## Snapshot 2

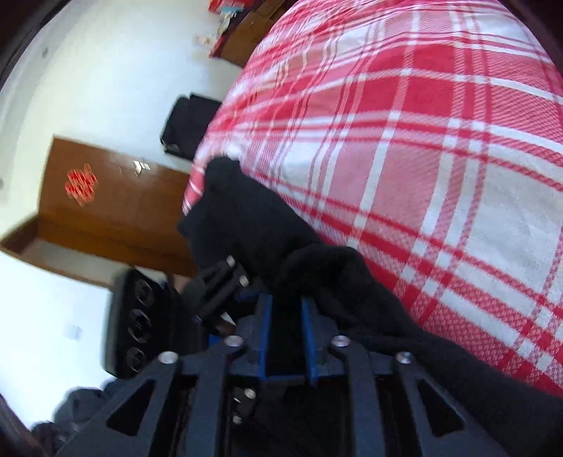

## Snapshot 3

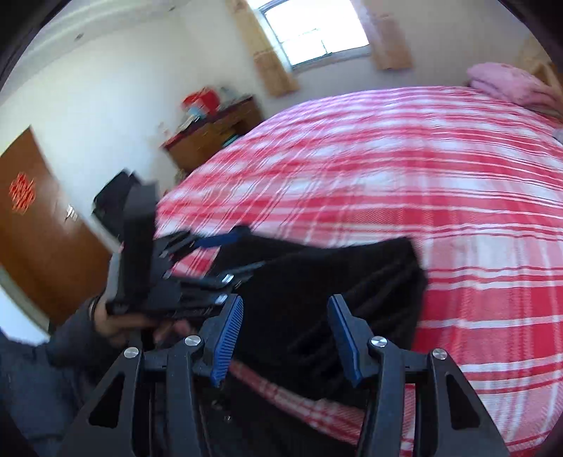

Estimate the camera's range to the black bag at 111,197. 159.0 cm.
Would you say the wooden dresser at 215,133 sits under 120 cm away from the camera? No.
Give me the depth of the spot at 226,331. 9.1 cm.
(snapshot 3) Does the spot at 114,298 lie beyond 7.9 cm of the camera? Yes.
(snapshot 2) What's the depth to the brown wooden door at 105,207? 146.9 cm.
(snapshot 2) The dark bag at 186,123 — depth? 155.9 cm.
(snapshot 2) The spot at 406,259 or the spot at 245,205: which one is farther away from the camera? The spot at 245,205.
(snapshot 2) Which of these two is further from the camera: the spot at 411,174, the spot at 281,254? The spot at 281,254.
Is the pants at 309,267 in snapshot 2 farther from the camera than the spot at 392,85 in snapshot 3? No.
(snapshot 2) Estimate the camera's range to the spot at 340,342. 7.8 cm.
